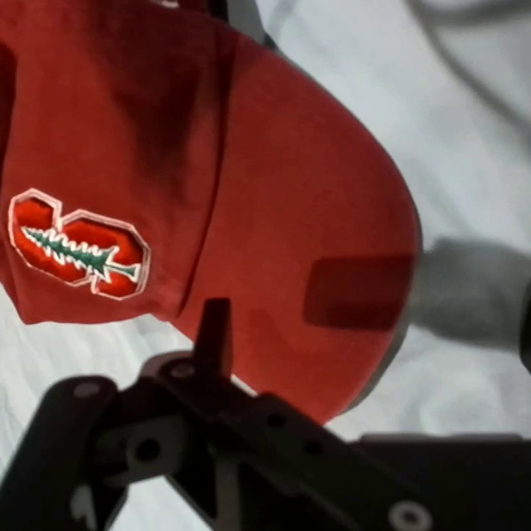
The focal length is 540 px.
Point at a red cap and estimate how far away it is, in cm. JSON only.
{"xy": [176, 181], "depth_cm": 18.7}
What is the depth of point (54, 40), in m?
0.18
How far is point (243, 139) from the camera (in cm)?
18.3
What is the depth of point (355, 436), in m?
0.23
